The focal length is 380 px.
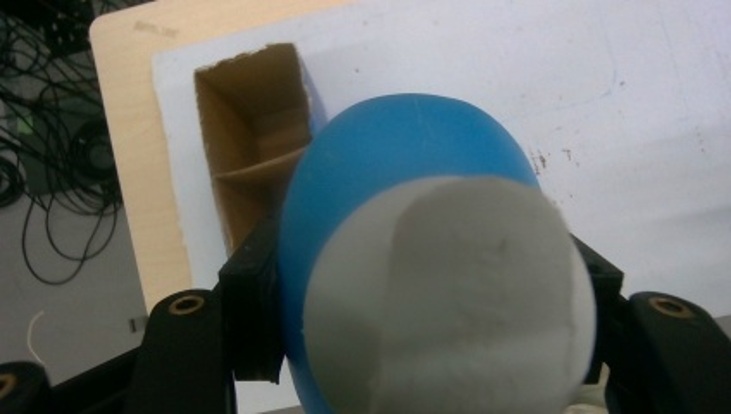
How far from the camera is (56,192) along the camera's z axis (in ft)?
4.062

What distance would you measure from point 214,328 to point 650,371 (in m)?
0.071

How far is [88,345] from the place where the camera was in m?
1.276

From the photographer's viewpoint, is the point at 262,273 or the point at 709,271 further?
the point at 709,271

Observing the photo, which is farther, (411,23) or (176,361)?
(411,23)

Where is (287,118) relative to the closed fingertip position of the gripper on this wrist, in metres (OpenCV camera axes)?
(-0.113, -0.124, 0.378)

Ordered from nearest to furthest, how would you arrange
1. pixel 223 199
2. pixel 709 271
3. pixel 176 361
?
pixel 176 361
pixel 223 199
pixel 709 271

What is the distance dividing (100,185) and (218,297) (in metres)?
1.378

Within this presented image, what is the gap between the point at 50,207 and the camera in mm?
1280

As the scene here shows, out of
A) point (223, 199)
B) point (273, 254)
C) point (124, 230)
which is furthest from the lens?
point (124, 230)

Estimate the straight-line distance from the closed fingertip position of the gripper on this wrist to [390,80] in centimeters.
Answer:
40.8

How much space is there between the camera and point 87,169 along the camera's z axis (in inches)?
45.96

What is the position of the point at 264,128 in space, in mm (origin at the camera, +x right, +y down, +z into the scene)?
(-133, -104, 492)

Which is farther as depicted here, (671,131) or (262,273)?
(671,131)

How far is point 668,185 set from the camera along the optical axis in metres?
0.466

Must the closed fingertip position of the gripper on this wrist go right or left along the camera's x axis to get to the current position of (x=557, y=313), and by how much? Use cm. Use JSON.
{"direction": "right", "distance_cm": 2.0}

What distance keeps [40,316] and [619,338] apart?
1729 millimetres

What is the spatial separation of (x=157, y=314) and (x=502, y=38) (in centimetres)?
52.4

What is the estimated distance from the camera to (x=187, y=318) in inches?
2.58

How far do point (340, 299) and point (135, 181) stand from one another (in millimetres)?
571

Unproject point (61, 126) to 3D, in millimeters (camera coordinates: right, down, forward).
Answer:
(-955, -252, 1164)

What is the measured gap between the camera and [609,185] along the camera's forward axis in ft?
1.542

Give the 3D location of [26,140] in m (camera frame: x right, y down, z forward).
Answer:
(-1.072, -0.211, 1.175)

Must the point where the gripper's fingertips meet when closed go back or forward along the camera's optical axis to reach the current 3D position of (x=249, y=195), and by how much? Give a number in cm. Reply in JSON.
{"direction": "forward", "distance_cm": 28.9}

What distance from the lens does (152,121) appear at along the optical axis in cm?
52.4

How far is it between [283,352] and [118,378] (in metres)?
0.030

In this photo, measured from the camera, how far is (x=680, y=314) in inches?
2.65
